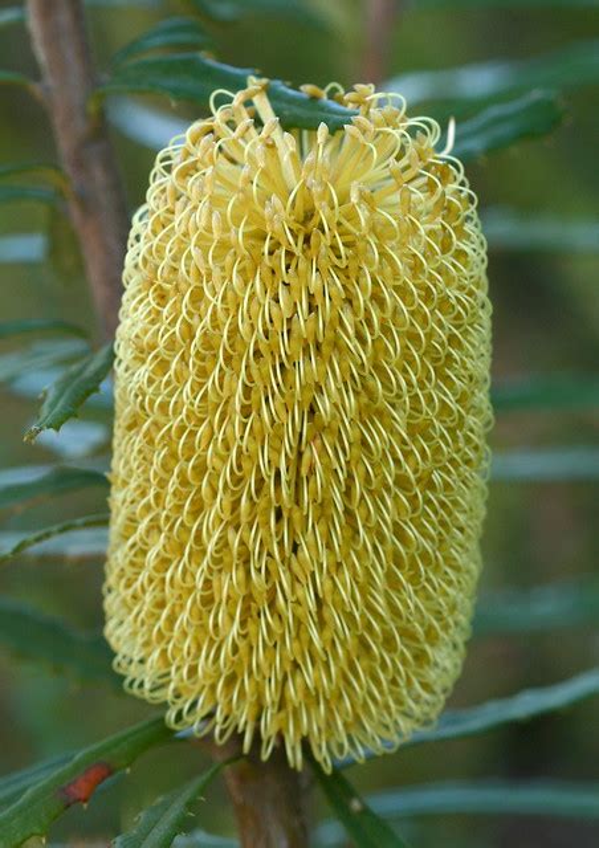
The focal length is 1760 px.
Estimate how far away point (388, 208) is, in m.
0.35
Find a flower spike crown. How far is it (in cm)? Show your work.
Pixel: (301, 428)
Edges: (290, 762), (317, 89)
Size in pixels = √((317 − 290)² + (762 − 89)²) = 674 px
Real size ≈ 13.7 cm
Distance from the camera = focal length × real size / size in pixels = 1760 × 13.7 / 674 = 35.8 cm
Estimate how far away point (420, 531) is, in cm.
36.9
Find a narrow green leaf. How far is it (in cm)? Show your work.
Pixel: (214, 77)
Edges: (118, 69), (354, 114)
Size in pixels = √((354 − 118)² + (114 − 69)²) = 240 px
Real size ≈ 5.2 cm
Distance from the camera = focal length × real size / size in pixels = 1760 × 5.2 / 240 = 38.1 cm
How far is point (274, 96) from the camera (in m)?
0.36
